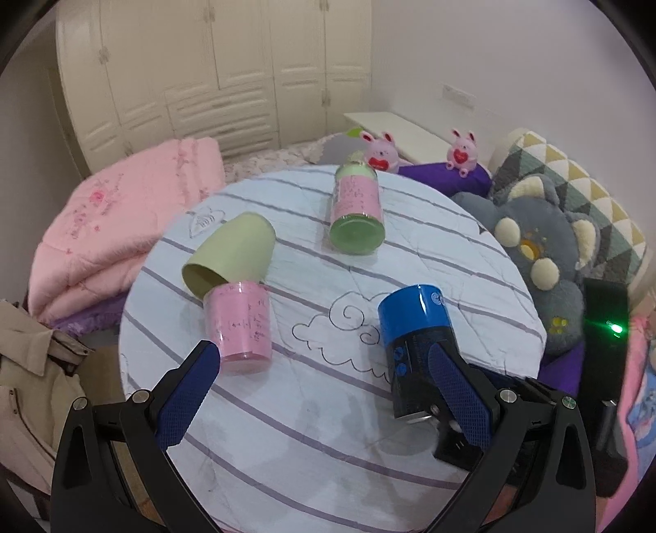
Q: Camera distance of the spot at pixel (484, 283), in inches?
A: Looks like 11.0 in.
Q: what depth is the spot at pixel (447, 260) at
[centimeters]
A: It's 30.8 cm away.
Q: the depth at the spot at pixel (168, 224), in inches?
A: Estimated at 26.5 in.
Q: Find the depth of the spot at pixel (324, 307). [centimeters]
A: About 27.0 cm from the camera.
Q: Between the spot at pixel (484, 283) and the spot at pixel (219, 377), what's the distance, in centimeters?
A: Close to 32.8 cm.
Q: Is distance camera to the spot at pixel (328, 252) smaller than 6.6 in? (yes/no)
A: No.
